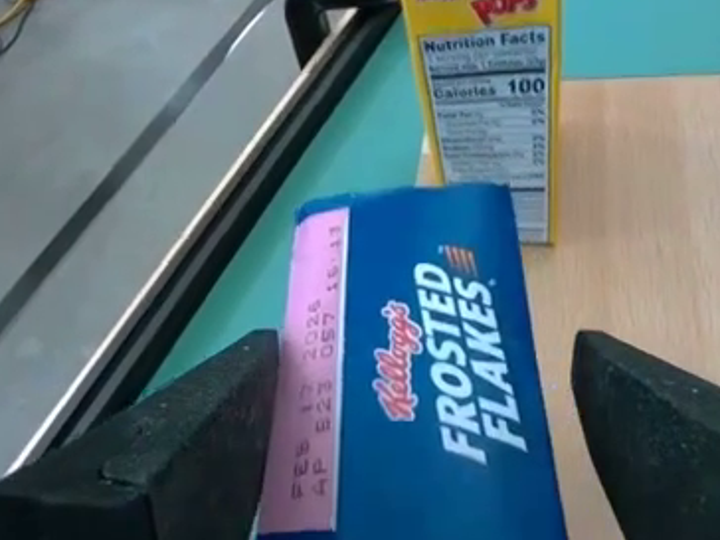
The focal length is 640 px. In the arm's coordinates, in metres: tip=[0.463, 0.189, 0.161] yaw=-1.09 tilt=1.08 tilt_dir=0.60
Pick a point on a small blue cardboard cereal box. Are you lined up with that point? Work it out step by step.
Small blue cardboard cereal box: pixel (412, 408)
Going straight down, the gripper lands at: (429, 357)
Gap right in the image ≈ -0.002 m
Gap up in the image ≈ -0.016 m
Image right, in the arm's axes = (cos(yaw), sin(yaw)) = (cos(-1.09), sin(-1.09)) = (0.462, -0.887)
Image up, in the arm's axes = (-sin(yaw), cos(yaw)) = (0.887, 0.462)
Move = gap right × image right + gap up × image up = -0.002 × (0.462, -0.887) + (-0.016) × (0.887, 0.462) = (-0.015, -0.006) m
Goal = tip + move = (0.463, 0.189) + (-0.015, -0.006) = (0.448, 0.183) m
Distance to move = √((-0.015)² + (-0.006)²) = 0.016 m
Lined up (within 0.02 m)? 0.016 < 0.02, so yes
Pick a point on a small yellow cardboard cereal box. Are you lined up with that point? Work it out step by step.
Small yellow cardboard cereal box: pixel (483, 44)
Going straight down, the gripper lands at: (429, 357)
Gap right in the image ≈ 0.020 m
Gap up in the image ≈ 0.105 m
Image right, in the arm's axes = (cos(yaw), sin(yaw)) = (cos(-1.09), sin(-1.09)) = (0.462, -0.887)
Image up, in the arm's axes = (-sin(yaw), cos(yaw)) = (0.887, 0.462)
Move = gap right × image right + gap up × image up = 0.020 × (0.462, -0.887) + 0.105 × (0.887, 0.462) = (0.102, 0.031) m
Goal = tip + move = (0.463, 0.189) + (0.102, 0.031) = (0.565, 0.220) m
Distance to move = √(0.102² + 0.031²) = 0.107 m
Lined up (within 0.02 m)? 0.107 ≥ 0.02, so no
